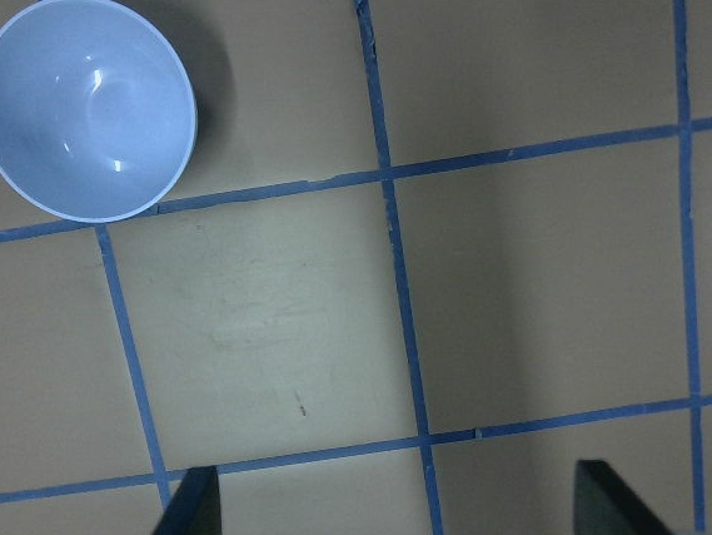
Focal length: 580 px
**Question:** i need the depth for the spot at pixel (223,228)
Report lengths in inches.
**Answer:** About 18.9 inches.

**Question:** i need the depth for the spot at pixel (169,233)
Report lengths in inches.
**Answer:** About 18.9 inches.

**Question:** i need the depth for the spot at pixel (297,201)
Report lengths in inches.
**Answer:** About 18.8 inches.

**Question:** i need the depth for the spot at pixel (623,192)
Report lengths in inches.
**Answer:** About 18.8 inches.

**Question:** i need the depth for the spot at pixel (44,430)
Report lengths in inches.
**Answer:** About 20.2 inches.

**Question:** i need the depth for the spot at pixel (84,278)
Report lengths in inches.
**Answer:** About 19.2 inches.

